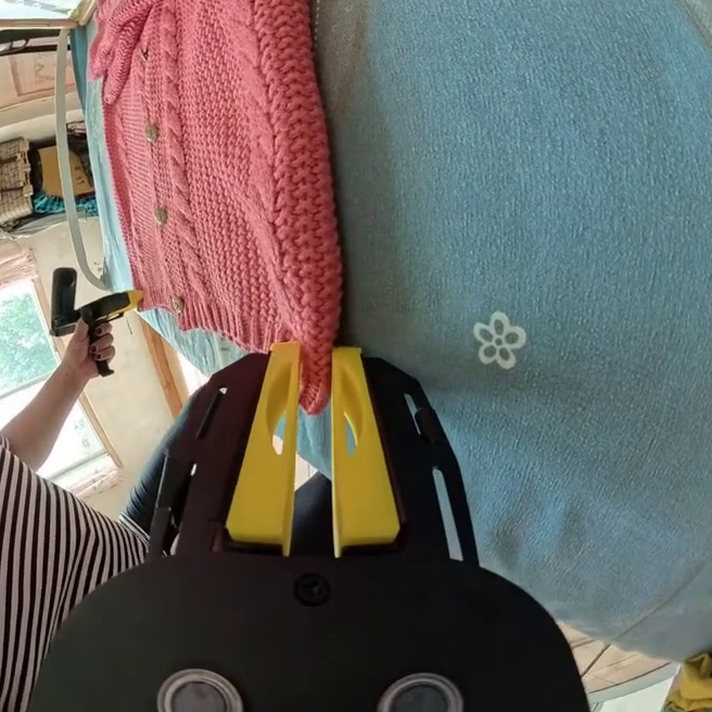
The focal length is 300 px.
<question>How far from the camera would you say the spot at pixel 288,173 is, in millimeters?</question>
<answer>109 mm</answer>
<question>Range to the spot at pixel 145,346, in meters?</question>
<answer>2.465 m</answer>
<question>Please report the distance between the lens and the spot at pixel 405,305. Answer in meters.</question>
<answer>0.123 m</answer>
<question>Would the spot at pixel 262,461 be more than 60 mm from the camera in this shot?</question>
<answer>yes</answer>
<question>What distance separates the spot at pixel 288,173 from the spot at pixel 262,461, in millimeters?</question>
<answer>108 mm</answer>
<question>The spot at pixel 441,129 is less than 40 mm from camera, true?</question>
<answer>no</answer>
